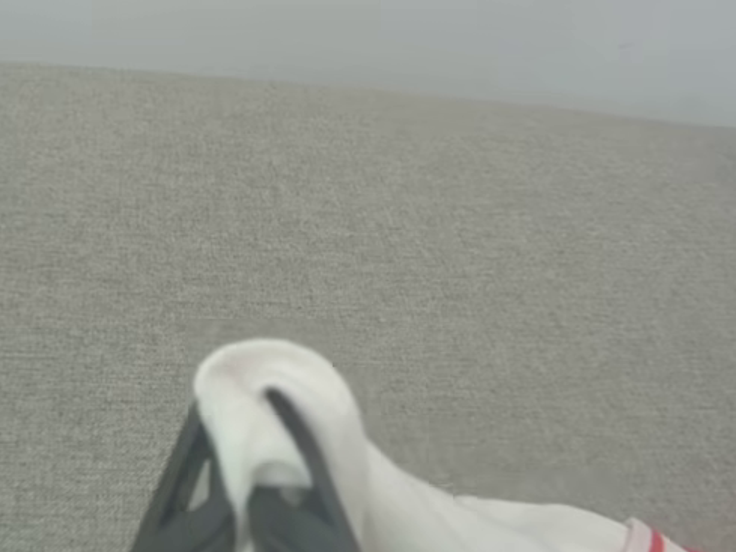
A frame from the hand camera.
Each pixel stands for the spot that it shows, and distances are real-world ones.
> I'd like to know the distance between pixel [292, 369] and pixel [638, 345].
21.7 centimetres
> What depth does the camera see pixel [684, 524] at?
22.3 centimetres
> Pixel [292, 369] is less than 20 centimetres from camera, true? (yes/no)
yes
